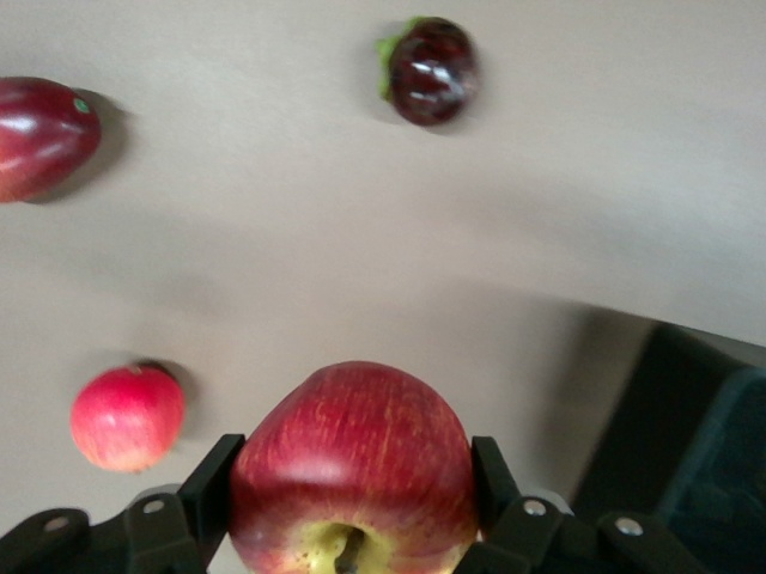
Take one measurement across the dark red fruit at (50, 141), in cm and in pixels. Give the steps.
Physical span ≈ 6.9 cm
Endpoints: (50, 81), (50, 188)
Apparent span = 188 − 81 = 107 px
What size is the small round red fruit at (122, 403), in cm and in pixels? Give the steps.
Physical span ≈ 7.9 cm
Endpoints: (106, 371), (152, 464)
Apparent span = √((152 − 106)² + (464 − 371)²) = 104 px
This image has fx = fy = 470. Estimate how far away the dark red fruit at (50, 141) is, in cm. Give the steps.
Depth = focal length × physical span / apparent span = 470 × 6.9 / 107 = 30.3 cm
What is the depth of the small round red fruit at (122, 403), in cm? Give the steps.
Depth = focal length × physical span / apparent span = 470 × 7.9 / 104 = 35.7 cm
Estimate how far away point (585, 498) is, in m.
0.39
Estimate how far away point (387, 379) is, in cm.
13.1
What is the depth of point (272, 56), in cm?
31.5
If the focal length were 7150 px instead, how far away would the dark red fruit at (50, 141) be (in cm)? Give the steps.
Depth = focal length × physical span / apparent span = 7150 × 6.9 / 107 = 461.1 cm
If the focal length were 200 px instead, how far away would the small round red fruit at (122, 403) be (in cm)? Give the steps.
Depth = focal length × physical span / apparent span = 200 × 7.9 / 104 = 15.2 cm
